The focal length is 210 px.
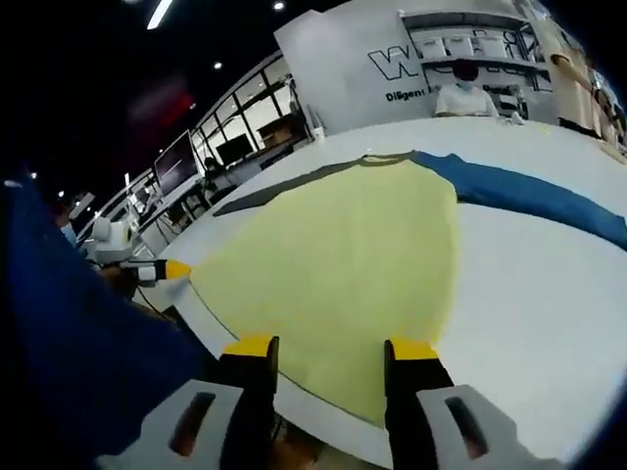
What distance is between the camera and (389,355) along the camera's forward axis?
0.282 feet

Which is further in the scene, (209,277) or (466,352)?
(209,277)

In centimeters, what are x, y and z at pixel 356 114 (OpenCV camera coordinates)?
(41.4, -178.4, 239.9)

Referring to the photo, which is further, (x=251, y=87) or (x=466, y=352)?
(x=251, y=87)

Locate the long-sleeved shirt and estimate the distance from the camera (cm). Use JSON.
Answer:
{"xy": [353, 264], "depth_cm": 19.5}

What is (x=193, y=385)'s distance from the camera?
0.051 m

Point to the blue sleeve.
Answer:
[534,194]

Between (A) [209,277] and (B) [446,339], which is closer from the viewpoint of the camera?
(B) [446,339]

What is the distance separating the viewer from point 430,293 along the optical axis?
0.452ft

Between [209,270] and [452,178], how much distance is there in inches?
15.75

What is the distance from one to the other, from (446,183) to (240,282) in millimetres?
303

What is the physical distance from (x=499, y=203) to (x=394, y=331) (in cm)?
19.8

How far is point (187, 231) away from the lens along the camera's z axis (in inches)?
24.02

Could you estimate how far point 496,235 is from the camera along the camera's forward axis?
15.0cm

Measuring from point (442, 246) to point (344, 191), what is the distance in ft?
0.695

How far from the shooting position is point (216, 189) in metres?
2.883

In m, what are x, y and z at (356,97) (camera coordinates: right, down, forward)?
(0.405, -1.972, 2.237)

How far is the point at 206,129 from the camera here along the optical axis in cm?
437.5

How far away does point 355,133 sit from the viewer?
94.4 cm
